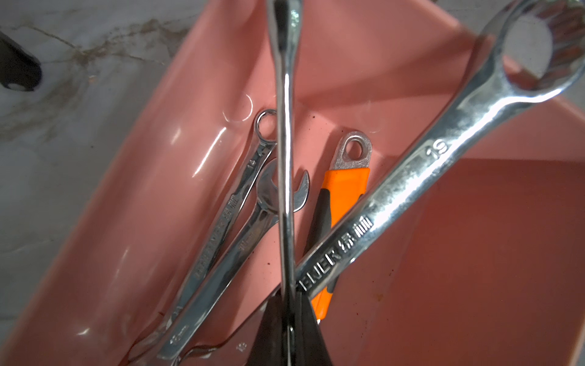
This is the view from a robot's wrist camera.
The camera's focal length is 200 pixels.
[INFO] Euclidean the surface at 372,175–the surface at 122,79: 7.0 inches
[INFO] the surface at 239,293 depth value: 5.2 inches
[INFO] the surface at 122,79 z-depth: 5.3 inches
[INFO] the surface at 189,304 observed depth: 4.8 inches
